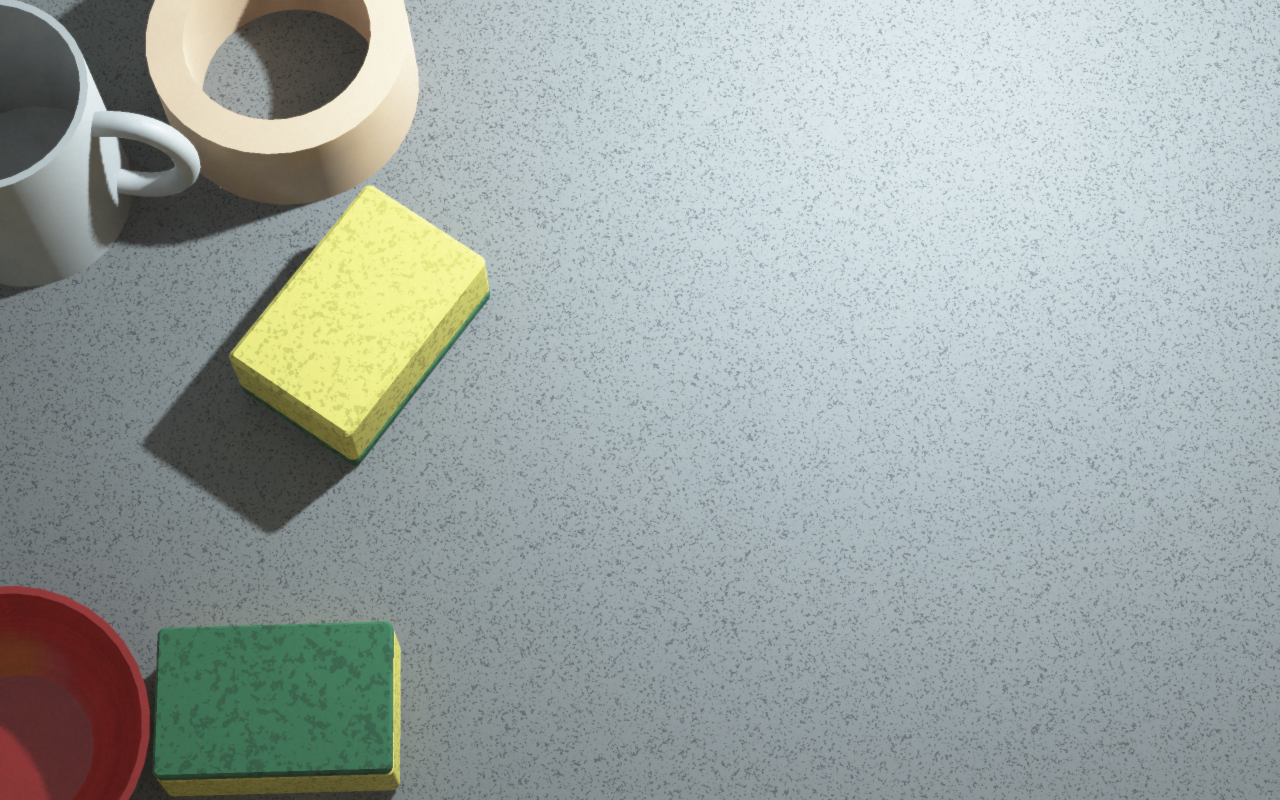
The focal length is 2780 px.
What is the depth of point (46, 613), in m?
1.058
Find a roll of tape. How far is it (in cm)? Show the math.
Location: (295, 144)
Edges: (161, 102), (416, 102)
Size in pixels = 416 - 161 = 255 px
Actual size ≈ 10.4 cm
Depth = focal length * actual size / size in pixels = 2780 * 10.4 / 255 = 113.4 cm
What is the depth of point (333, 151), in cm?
111.0
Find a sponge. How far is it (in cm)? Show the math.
Location: (361, 324)
Edges: (286, 420), (435, 228)
Size in pixels = sqrt((435 - 286)^2 + (420 - 228)^2) = 243 px
Actual size ≈ 9.6 cm
Depth = focal length * actual size / size in pixels = 2780 * 9.6 / 243 = 109.8 cm
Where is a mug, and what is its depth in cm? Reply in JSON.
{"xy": [83, 168], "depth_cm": 107.8}
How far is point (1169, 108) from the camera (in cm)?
115.3
